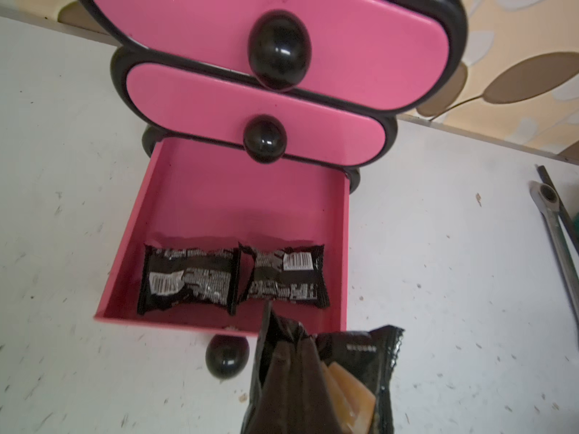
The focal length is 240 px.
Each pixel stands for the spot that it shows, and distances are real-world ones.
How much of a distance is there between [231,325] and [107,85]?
27.4 cm

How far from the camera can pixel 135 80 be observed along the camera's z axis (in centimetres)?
15.0

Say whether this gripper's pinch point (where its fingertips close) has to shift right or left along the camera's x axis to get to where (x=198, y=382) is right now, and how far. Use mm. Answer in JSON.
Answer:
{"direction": "left", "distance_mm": 72}

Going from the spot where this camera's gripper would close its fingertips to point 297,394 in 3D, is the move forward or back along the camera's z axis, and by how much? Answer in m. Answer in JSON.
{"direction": "back", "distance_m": 0.028}

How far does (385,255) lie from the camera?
26.1 centimetres

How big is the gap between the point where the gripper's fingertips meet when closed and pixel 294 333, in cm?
0.6

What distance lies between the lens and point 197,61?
13.7cm

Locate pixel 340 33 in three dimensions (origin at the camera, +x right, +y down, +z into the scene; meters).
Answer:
(0.024, -0.082, 0.115)

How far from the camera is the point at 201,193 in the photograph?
0.235 m

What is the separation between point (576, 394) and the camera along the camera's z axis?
247mm

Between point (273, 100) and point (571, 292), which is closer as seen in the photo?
point (273, 100)

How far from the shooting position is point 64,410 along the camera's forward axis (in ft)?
0.544

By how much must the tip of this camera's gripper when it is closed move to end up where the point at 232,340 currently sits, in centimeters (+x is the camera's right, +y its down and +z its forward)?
(-4.3, 3.2, 7.9)

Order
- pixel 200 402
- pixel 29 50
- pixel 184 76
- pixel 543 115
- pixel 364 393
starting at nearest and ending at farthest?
pixel 364 393 < pixel 184 76 < pixel 200 402 < pixel 29 50 < pixel 543 115

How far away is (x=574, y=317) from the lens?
0.283 metres

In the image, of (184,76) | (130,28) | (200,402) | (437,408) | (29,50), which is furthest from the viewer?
(29,50)

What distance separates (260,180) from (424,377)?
0.775 ft

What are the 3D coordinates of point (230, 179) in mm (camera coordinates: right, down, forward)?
(-59, -36, 247)

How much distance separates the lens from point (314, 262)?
0.216 m

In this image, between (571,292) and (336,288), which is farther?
(571,292)

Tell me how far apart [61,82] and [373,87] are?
315mm

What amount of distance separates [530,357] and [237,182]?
35.4 centimetres

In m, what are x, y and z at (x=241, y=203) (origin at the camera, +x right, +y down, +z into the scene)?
(-0.047, -0.013, 0.242)

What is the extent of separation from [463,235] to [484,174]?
4.59 inches

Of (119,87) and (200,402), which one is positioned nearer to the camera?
(119,87)

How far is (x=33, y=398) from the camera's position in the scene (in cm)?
16.5

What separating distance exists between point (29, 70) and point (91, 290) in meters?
0.233
